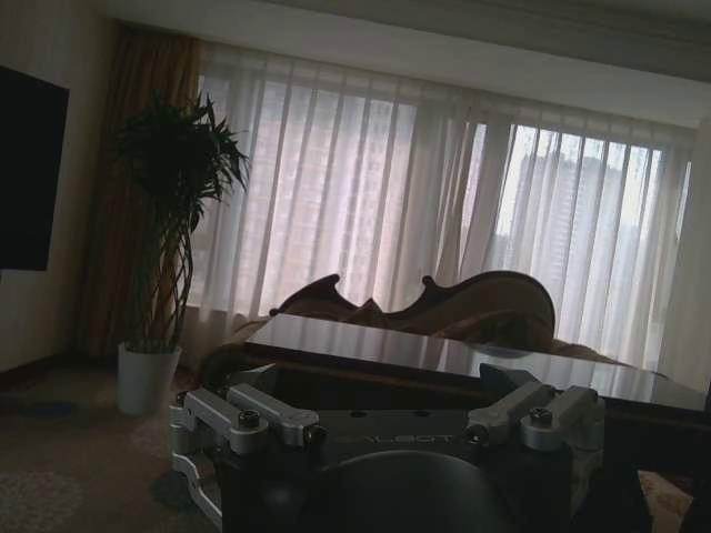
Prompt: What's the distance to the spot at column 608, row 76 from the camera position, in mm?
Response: Around 2407 millimeters.

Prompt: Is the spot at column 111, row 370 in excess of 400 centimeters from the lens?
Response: No.

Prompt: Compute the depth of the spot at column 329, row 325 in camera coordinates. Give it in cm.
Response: Around 125.6 centimeters.

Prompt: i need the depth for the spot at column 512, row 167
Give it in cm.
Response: Around 320.1 centimeters.

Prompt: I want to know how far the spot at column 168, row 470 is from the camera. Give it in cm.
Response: Around 175.6 centimeters.

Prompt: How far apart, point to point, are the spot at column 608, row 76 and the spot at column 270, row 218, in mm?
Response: Around 2238 millimeters.

